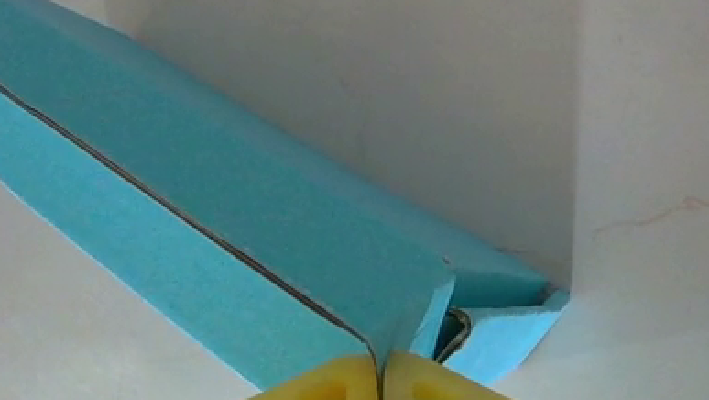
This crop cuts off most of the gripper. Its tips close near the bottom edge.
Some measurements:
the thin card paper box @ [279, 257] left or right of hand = Left
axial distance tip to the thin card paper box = 1.7 centimetres
